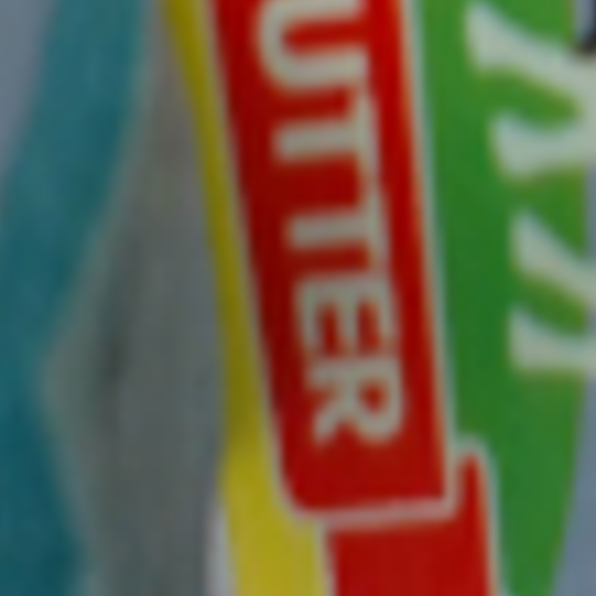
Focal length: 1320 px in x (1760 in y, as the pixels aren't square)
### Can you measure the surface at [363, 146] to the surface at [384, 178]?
0.2 cm

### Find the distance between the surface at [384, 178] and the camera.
7.0 cm

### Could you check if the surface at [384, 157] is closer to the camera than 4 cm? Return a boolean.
False

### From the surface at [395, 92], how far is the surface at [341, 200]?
0.6 cm

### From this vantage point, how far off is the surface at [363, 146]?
6.9 cm

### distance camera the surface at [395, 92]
6.8 cm

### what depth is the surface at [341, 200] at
7.1 cm

